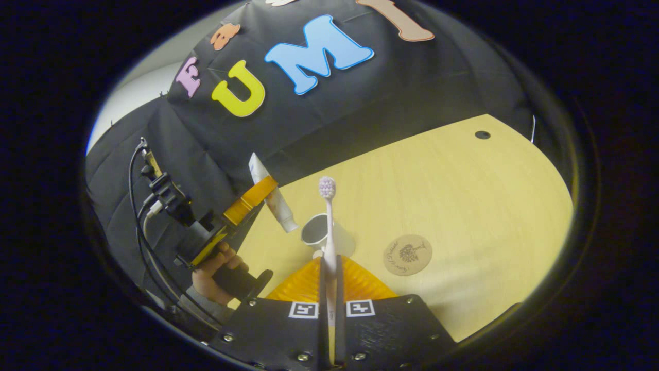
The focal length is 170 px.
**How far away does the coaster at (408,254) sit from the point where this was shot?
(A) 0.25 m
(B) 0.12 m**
(A)

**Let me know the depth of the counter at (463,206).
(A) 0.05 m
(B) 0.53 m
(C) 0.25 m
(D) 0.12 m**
(C)

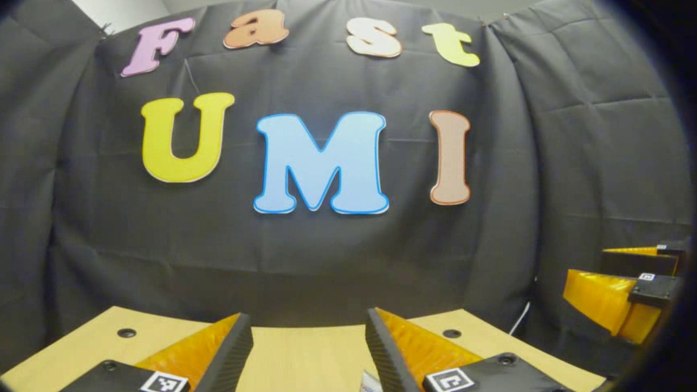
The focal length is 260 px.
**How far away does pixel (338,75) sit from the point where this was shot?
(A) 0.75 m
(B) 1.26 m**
(A)

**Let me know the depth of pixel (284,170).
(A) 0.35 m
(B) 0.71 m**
(B)

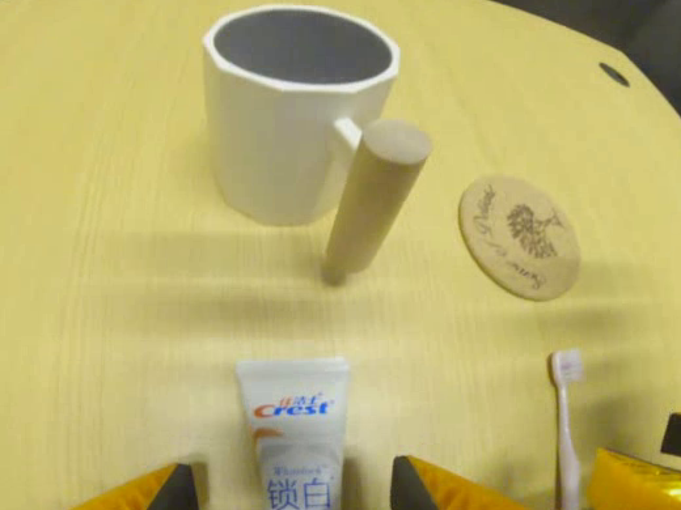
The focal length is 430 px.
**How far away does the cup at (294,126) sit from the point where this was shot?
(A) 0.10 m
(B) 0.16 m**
(B)

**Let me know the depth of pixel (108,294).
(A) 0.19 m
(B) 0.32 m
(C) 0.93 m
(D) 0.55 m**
(A)

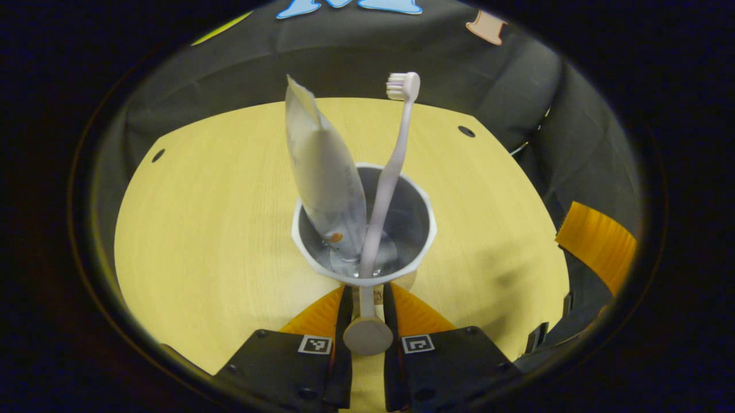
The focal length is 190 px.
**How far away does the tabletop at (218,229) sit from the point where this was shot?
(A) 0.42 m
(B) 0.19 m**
(B)

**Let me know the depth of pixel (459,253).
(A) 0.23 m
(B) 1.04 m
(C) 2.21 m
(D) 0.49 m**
(A)

